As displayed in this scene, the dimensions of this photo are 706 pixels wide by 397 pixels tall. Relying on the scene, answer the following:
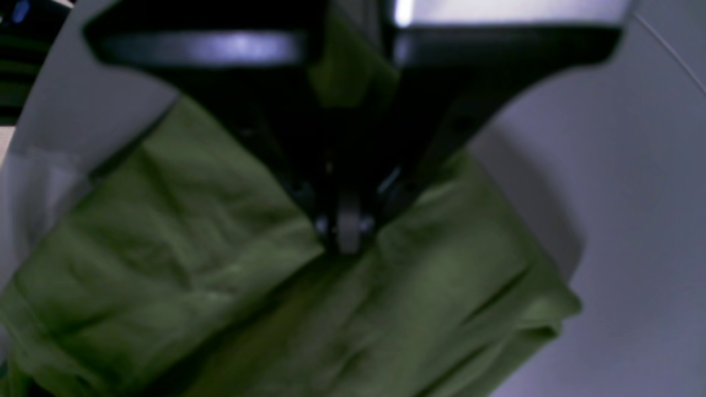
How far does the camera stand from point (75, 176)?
5.01 inches

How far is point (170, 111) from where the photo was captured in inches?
4.69

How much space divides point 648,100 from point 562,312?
76mm

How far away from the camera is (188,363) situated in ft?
0.41

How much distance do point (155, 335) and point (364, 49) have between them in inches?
5.64

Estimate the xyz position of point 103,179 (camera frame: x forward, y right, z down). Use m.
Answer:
(0.124, -0.104, -0.007)

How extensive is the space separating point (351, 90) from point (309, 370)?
0.357ft

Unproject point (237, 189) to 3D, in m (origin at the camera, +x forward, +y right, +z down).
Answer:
(0.121, -0.049, -0.003)

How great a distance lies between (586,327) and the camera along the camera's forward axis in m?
0.10

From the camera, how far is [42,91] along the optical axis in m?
0.13

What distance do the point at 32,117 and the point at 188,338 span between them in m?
0.12

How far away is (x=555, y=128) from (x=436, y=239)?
55 mm

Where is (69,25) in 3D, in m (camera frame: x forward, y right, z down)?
(0.121, -0.121, -0.074)

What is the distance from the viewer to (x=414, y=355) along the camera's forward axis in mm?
111

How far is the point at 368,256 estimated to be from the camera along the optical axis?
0.12 m

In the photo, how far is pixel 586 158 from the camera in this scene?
0.10 metres

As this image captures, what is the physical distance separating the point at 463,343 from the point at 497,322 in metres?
0.01

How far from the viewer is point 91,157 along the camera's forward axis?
125 mm
